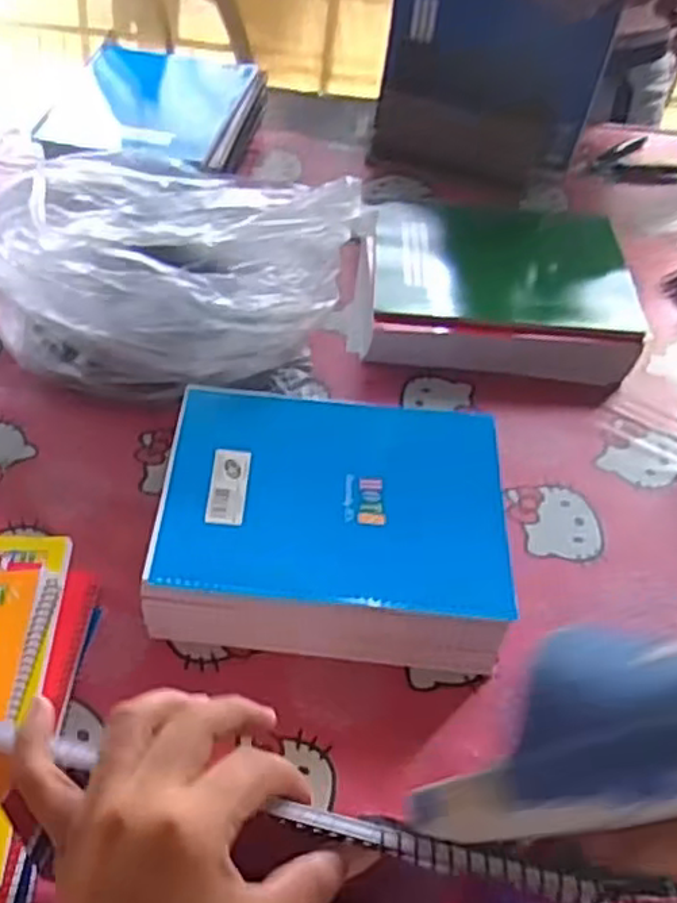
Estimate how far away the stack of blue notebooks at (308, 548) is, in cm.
61.6
